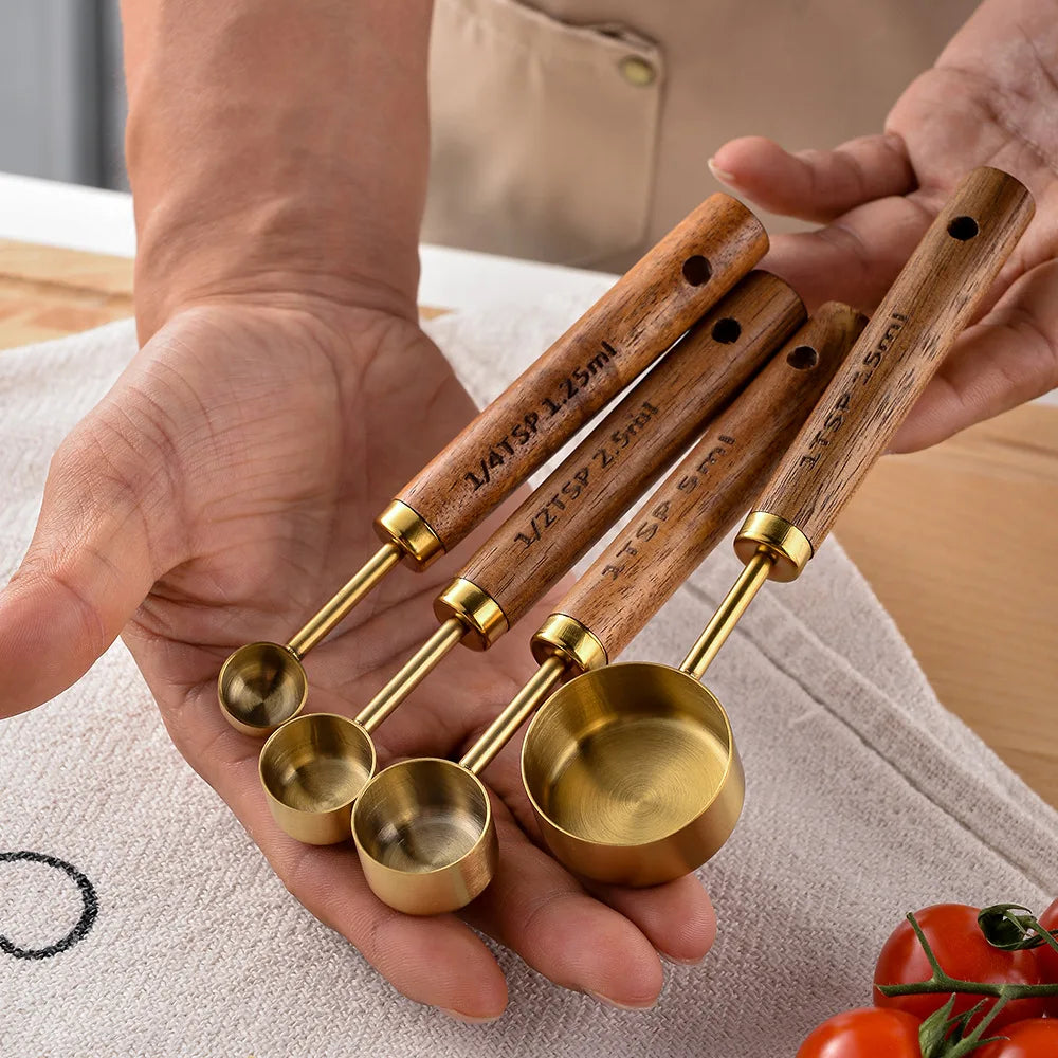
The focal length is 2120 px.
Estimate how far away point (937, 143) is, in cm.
52.8
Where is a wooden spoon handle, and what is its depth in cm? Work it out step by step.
Pixel: (898, 352)
Endpoints: (743, 555), (1013, 178)
Size in the image = √((1013 - 743)² + (555 - 178)²) = 464 px
Real size ≈ 9.4 cm
Depth = focal length × real size / size in the image = 2120 × 9.4 / 464 = 42.9 cm
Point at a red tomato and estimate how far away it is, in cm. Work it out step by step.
Pixel: (956, 963)
Endpoints: (882, 950), (1041, 982)
Size in the image = √((1041 - 882)² + (982 - 950)²) = 162 px
Real size ≈ 2.9 cm
Depth = focal length × real size / size in the image = 2120 × 2.9 / 162 = 38.0 cm
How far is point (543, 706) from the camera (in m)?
0.384
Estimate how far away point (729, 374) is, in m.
0.442
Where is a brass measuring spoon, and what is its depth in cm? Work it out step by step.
Pixel: (659, 719)
Endpoints: (569, 868), (1008, 180)
Size in the image = √((1008 - 569)² + (868 - 180)²) = 816 px
Real size ≈ 15.2 cm
Depth = focal length × real size / size in the image = 2120 × 15.2 / 816 = 39.5 cm
